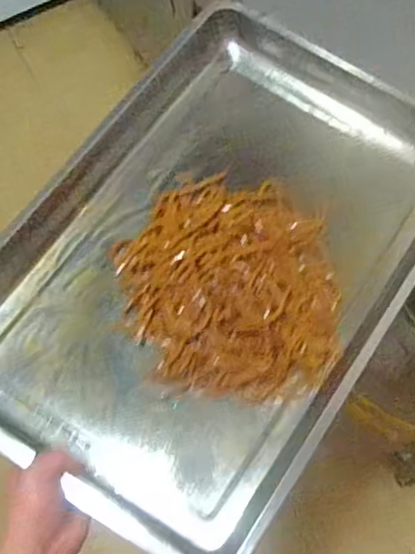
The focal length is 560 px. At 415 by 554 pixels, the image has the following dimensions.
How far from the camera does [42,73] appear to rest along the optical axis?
211.1 centimetres

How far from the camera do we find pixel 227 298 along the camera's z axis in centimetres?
58.0

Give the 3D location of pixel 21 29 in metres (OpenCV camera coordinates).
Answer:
(-0.585, -0.759, 2.033)

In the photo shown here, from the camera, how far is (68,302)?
609 mm

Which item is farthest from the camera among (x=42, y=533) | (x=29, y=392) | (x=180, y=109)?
(x=180, y=109)

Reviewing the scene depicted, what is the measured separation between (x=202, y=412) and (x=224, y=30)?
18.41 inches

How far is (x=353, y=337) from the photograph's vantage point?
578mm

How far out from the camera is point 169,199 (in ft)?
2.157

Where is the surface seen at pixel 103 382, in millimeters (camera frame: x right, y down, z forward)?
(-107, 113, 577)

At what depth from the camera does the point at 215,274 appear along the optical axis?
589 millimetres

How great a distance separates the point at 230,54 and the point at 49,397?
47.0 cm

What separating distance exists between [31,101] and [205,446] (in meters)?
1.837

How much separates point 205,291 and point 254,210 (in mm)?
126

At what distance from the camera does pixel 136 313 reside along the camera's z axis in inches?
23.59

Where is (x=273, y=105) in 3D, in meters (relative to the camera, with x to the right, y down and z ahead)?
(0.083, -0.198, 0.723)

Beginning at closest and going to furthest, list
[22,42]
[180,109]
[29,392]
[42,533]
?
[42,533]
[29,392]
[180,109]
[22,42]

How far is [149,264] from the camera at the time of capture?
2.015ft

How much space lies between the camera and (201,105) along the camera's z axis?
0.728 m

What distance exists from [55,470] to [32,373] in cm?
12.8

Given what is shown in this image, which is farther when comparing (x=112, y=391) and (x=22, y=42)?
(x=22, y=42)

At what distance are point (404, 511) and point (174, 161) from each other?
106.7 cm

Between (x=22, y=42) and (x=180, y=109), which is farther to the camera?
(x=22, y=42)
